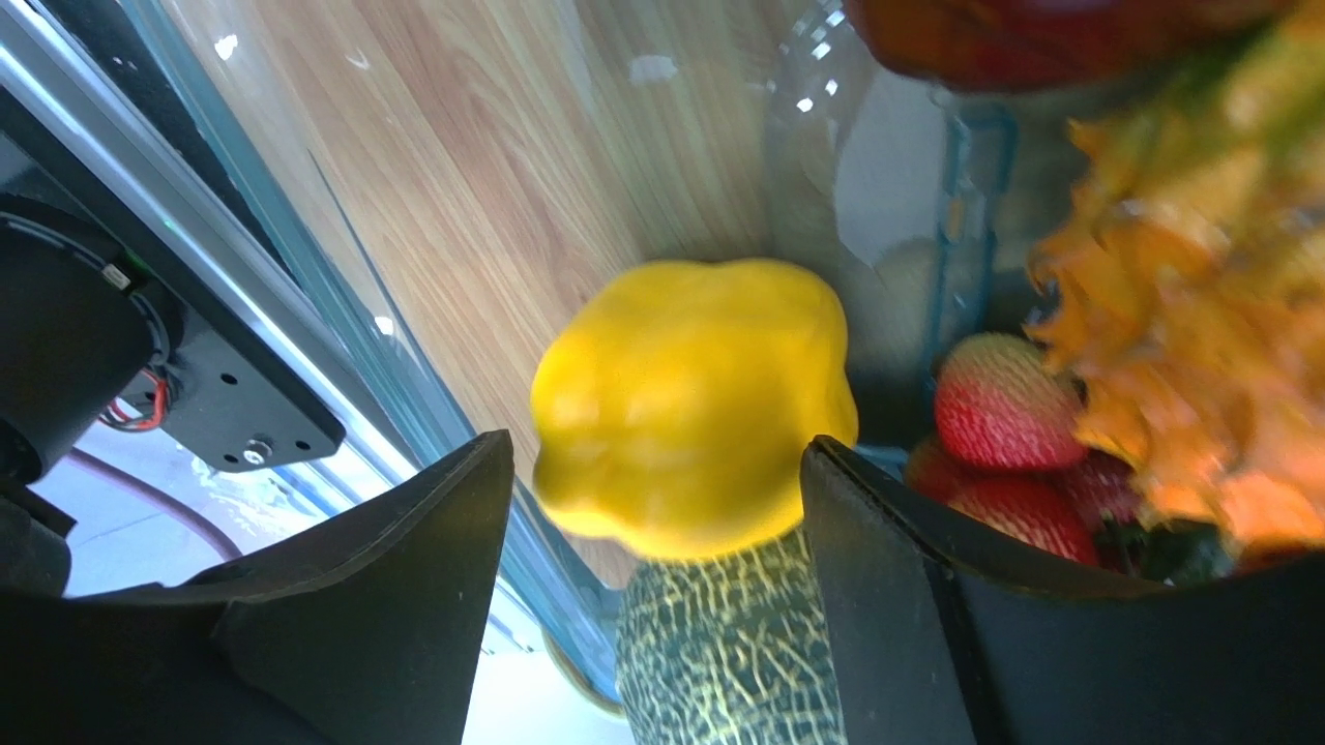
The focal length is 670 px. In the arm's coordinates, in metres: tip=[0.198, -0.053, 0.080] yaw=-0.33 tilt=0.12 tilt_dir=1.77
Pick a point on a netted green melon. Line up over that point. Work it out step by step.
Netted green melon: pixel (731, 652)
Going straight down, the gripper lands at: (651, 446)
Offset right in the picture: about 0.020 m
Offset up in the picture: about -0.053 m
Picture right, in the arm's axes = (cos(yaw), sin(yaw)) = (cos(-0.33), sin(-0.33)) = (0.946, -0.324)
Picture up, in the arm's axes = (-sin(yaw), cos(yaw)) = (0.324, 0.946)
Move = offset right * picture right + offset up * picture up = 0.020 * (0.946, -0.324) + (-0.053) * (0.324, 0.946) = (0.002, -0.057) m
Target = tip + move = (0.198, -0.053) + (0.002, -0.057) = (0.200, -0.110) m
Length of the move = sqrt(0.002^2 + (-0.057)^2) = 0.057 m
Lined up already (within 0.02 m)? 0.057 >= 0.02, so no
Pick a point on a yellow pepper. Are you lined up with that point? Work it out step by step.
Yellow pepper: pixel (690, 403)
Going straight down, the gripper lands at: (651, 446)
Offset right in the picture: about 0.008 m
Offset up in the picture: about 0.019 m
Picture right, in the arm's axes = (cos(yaw), sin(yaw)) = (cos(-0.33), sin(-0.33)) = (0.946, -0.324)
Picture up, in the arm's axes = (-sin(yaw), cos(yaw)) = (0.324, 0.946)
Move = offset right * picture right + offset up * picture up = 0.008 * (0.946, -0.324) + 0.019 * (0.324, 0.946) = (0.014, 0.015) m
Target = tip + move = (0.198, -0.053) + (0.014, 0.015) = (0.212, -0.038) m
Length of the move = sqrt(0.014^2 + 0.015^2) = 0.021 m
Lined up (within 0.02 m)? 0.021 >= 0.02, so no
